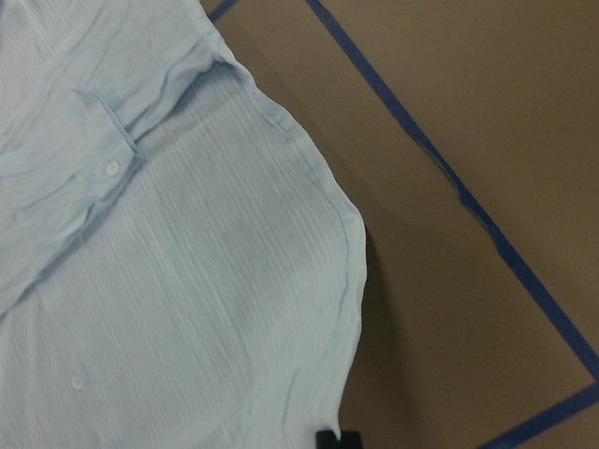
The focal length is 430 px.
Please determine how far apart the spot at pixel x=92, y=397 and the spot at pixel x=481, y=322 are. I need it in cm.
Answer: 32.4 cm
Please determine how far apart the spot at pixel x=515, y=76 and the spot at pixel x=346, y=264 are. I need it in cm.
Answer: 17.6 cm
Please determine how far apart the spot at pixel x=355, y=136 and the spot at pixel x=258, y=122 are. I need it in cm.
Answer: 8.1 cm
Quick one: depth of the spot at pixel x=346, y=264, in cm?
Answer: 31.7 cm
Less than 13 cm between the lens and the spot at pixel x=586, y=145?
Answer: no
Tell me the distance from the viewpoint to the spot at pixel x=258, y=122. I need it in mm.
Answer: 355 mm
